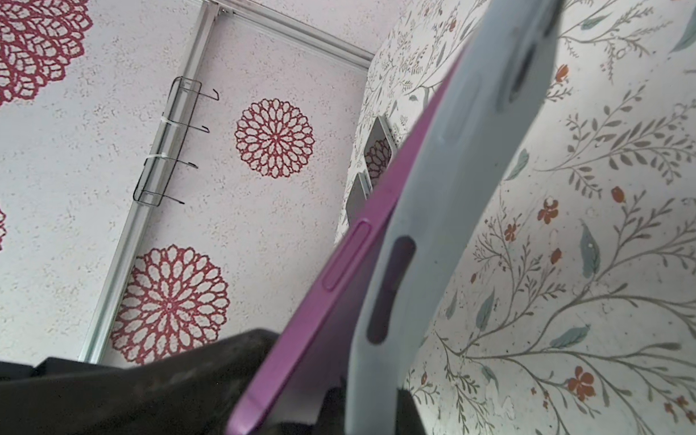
Operator: Distance from the spot at x=660, y=185 to the spot at x=615, y=37? Answer in metres. Answer in JSON.
Robot: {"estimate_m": 0.098}
Operator: So which is further, the spot at x=454, y=382 or the spot at x=678, y=302? Answer in JSON.
Robot: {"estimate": "spot at x=454, y=382"}
Operator: the spot at x=128, y=339 or the spot at x=660, y=185 nearer to camera
Answer in JSON.
Robot: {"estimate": "spot at x=660, y=185"}
